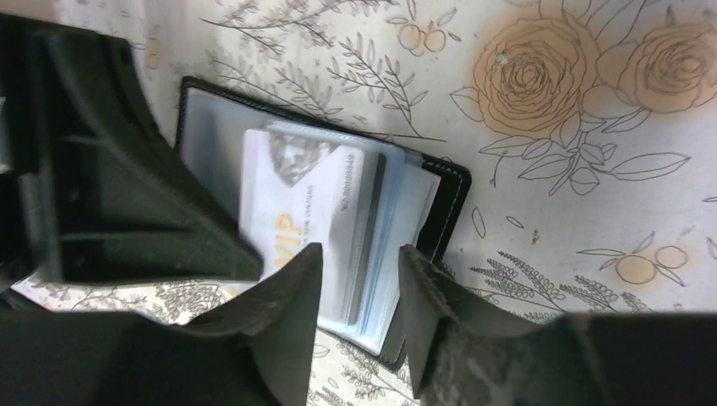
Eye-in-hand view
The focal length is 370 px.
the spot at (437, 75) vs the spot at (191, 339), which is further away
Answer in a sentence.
The farther one is the spot at (437, 75).
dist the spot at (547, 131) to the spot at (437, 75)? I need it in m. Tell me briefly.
About 0.046 metres apart.
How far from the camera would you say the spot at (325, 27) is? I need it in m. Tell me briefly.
Estimated at 0.159 metres.
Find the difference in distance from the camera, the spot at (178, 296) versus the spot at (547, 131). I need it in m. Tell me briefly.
Something like 0.112 metres.
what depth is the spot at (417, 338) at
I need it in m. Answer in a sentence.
The spot at (417, 338) sits about 0.098 metres away.
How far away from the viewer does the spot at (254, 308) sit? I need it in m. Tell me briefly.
Approximately 0.082 metres.
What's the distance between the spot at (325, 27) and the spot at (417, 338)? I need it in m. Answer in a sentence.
My estimate is 0.133 metres.
